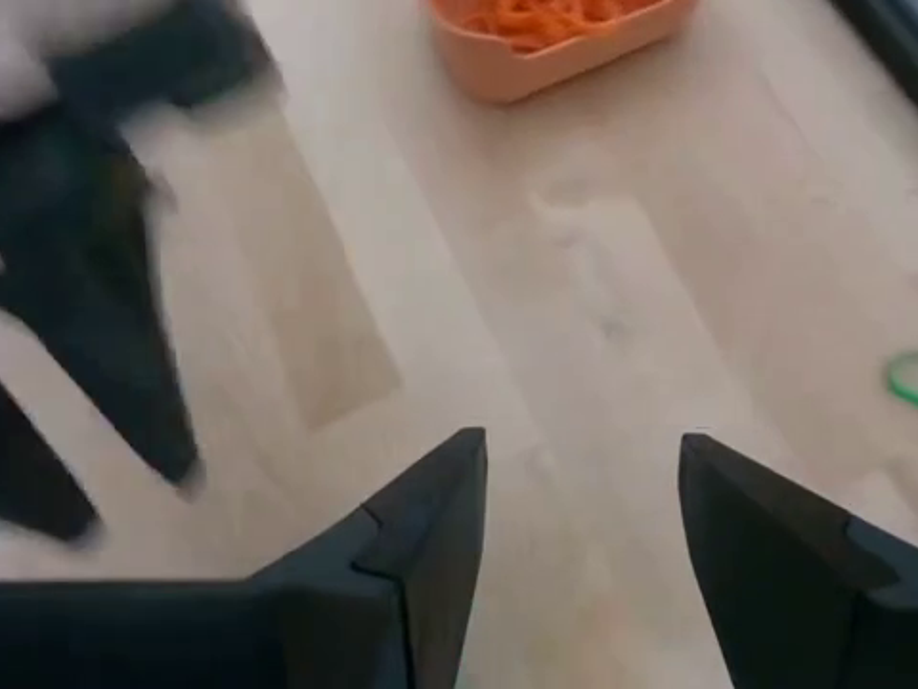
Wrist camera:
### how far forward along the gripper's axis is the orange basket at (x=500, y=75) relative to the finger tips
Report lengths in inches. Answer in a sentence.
The forward distance from the fingertips along the gripper's axis to the orange basket at (x=500, y=75) is 9.0 in.

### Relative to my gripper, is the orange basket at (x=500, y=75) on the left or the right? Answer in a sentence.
Relative to the end effector, the orange basket at (x=500, y=75) falls on the left.

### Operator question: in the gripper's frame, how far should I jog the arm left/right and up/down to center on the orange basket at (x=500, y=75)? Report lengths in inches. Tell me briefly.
You'd move 1.0 in to the left and 2.9 in up.

